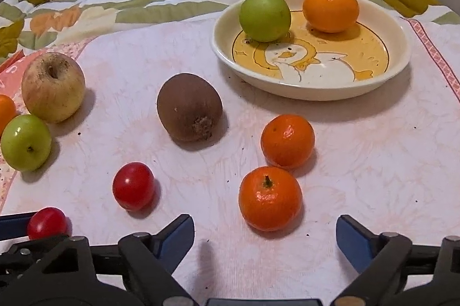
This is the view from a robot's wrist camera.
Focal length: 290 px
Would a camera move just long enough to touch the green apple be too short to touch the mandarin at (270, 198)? No
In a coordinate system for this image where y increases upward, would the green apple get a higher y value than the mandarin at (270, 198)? Yes
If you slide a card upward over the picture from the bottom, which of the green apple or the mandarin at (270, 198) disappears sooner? The mandarin
